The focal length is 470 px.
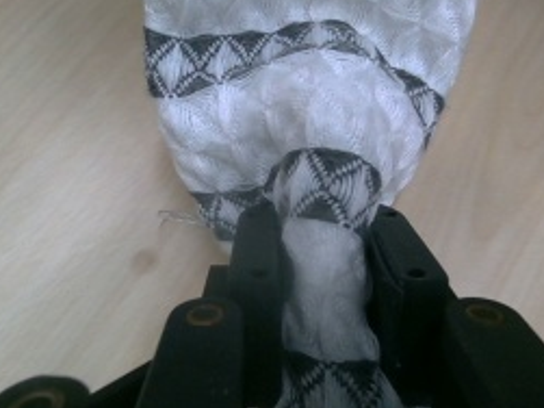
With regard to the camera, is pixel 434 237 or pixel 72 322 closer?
pixel 72 322

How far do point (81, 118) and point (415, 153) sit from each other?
86 millimetres

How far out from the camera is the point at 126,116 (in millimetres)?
128

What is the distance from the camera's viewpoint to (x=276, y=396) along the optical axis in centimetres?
7.0

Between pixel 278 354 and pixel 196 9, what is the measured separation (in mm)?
60

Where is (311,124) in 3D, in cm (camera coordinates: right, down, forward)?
(0.6, -1.3, 7.5)

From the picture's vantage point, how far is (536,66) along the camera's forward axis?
6.63 inches

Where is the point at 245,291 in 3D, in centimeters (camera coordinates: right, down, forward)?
(-0.4, 1.3, 6.8)

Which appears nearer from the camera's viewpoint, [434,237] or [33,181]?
[33,181]

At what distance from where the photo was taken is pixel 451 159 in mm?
150

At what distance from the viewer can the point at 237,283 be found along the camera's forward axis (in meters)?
0.069

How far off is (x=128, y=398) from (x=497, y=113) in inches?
5.77

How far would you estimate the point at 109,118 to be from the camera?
0.127 meters

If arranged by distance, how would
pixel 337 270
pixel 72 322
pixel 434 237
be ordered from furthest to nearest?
pixel 434 237, pixel 72 322, pixel 337 270

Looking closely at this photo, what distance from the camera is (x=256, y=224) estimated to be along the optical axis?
0.081m

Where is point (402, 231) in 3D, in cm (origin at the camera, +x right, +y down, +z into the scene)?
(2.2, 0.5, 8.1)

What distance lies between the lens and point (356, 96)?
0.256ft

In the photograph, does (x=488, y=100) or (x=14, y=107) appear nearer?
(x=14, y=107)

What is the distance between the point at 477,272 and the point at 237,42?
10.3 centimetres

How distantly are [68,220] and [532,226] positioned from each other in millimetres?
139

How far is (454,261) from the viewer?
142 mm

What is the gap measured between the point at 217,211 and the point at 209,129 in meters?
0.018

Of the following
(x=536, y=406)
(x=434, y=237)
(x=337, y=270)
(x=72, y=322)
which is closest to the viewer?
(x=536, y=406)
